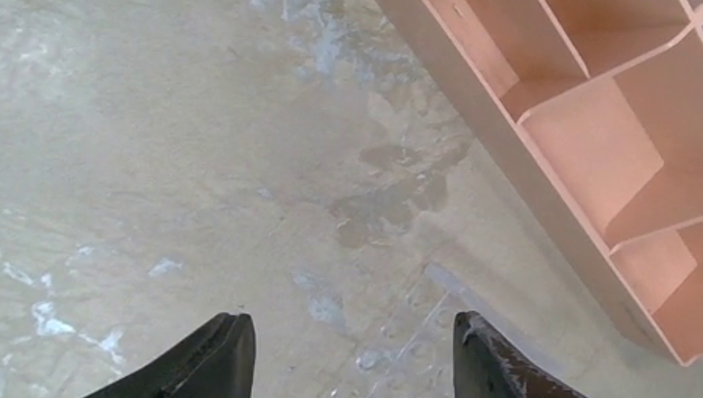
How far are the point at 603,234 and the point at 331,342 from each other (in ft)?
0.452

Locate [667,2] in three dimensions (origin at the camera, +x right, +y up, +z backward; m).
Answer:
(0.116, 0.072, -0.240)

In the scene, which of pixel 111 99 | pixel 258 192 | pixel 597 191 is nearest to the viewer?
pixel 111 99

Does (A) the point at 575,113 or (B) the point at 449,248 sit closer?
(A) the point at 575,113

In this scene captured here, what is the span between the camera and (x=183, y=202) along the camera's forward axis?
0.280 metres

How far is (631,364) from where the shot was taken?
0.369 m

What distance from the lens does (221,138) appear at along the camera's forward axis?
0.920ft

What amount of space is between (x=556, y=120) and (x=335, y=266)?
0.392ft

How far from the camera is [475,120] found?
0.993 ft

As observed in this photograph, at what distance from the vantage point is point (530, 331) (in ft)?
1.129

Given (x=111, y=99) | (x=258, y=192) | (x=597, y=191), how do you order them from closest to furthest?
(x=111, y=99), (x=258, y=192), (x=597, y=191)

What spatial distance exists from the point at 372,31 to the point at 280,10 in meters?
0.041

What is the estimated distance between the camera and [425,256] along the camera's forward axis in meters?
0.318

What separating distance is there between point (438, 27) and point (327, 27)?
0.051m

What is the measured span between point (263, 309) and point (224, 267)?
0.086ft

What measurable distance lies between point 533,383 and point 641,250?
0.289 m

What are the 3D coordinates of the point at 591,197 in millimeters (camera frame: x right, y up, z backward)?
(113, 1, -311)

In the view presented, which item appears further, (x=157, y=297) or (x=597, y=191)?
(x=597, y=191)

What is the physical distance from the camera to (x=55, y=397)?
27.6cm

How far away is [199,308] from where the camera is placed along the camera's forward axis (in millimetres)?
289

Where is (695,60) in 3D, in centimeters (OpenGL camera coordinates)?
(13.2, 5.3, -25.1)

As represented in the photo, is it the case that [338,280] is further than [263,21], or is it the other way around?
[338,280]

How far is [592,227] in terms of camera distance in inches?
11.65
